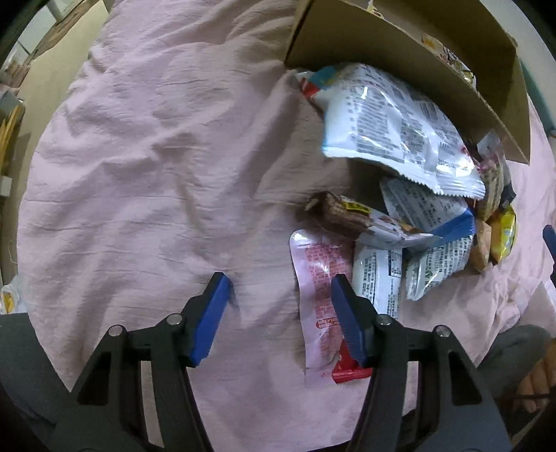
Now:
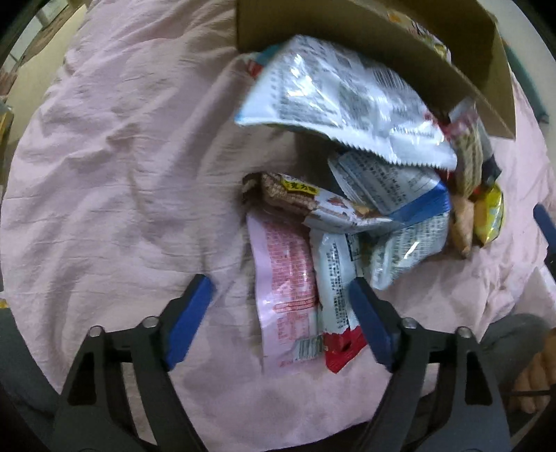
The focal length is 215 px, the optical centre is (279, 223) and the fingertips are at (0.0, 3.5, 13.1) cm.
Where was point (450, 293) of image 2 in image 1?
[465, 306]
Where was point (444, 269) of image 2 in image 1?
[461, 284]
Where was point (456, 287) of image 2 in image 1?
[471, 300]
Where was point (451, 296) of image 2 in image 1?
[467, 308]
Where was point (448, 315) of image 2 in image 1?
[464, 326]
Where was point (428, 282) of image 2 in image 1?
[450, 296]
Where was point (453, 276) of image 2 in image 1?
[468, 290]
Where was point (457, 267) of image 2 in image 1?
[472, 282]
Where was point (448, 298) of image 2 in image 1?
[464, 310]
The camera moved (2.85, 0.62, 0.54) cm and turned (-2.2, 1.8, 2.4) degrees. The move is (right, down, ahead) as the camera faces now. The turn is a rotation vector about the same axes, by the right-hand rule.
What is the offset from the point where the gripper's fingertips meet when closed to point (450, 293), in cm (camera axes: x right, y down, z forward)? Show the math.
Match in image 1: (465, 306)
Lens distortion: too large to triangulate
Estimated depth ≈ 14.3 cm
Right of the camera ≈ 15.8 cm
Down from the camera ≈ 6.5 cm
Offset = (right, down, depth) - fingertips = (15.8, 6.5, 14.3) - (0.0, 3.5, 13.1) = (15.8, 3.0, 1.2) cm
Is that point where the fingertips would close? no
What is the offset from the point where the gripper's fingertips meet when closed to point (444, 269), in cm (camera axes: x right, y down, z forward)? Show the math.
Match in image 1: (461, 284)
Lens distortion: too large to triangulate
Estimated depth ≈ 14.4 cm
Right of the camera ≈ 14.5 cm
Down from the camera ≈ 4.1 cm
Offset = (right, down, depth) - fingertips = (14.5, 4.1, 14.4) - (0.0, 3.5, 13.1) = (14.5, 0.6, 1.3) cm
Is that point where the fingertips would close? no
